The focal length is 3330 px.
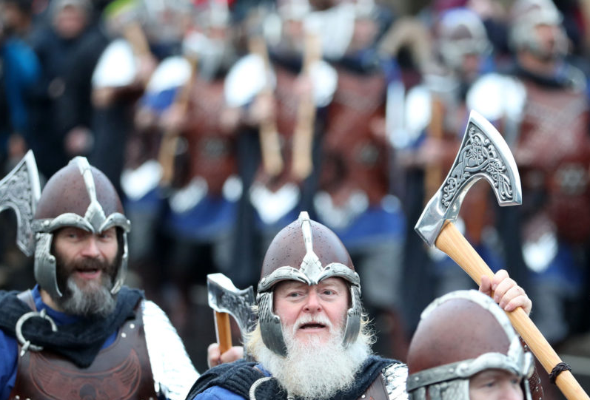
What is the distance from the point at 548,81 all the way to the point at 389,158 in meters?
2.64

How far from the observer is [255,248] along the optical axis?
71.1ft

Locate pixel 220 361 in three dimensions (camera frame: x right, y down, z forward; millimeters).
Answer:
(-209, 458, 9429)

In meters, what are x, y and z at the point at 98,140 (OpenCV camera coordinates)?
(-1.41, -0.42, 23.91)

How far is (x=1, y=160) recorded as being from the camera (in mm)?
24431

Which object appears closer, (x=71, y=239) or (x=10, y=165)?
(x=71, y=239)

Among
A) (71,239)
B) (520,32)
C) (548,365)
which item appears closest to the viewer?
(548,365)

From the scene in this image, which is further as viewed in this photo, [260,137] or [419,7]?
[419,7]

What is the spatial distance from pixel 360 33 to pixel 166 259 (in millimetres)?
3555

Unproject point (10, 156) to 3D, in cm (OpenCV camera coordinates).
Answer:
(-208, -32, 2449)

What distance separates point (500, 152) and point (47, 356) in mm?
1895

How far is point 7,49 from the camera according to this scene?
2504cm

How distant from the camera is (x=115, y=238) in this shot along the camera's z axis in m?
9.90

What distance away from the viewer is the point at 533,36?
1780cm

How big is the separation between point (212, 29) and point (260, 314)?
595 inches

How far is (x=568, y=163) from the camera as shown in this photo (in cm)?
1786

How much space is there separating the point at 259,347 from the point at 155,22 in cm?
1743

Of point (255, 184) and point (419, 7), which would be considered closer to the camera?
point (255, 184)

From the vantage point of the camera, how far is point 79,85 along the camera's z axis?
80.4 ft

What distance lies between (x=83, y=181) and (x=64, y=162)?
15.2 meters

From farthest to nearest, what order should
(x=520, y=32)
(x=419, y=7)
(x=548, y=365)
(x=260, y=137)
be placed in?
(x=419, y=7), (x=260, y=137), (x=520, y=32), (x=548, y=365)

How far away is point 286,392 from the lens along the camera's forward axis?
8.25 metres

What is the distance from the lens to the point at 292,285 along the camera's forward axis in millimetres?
8440
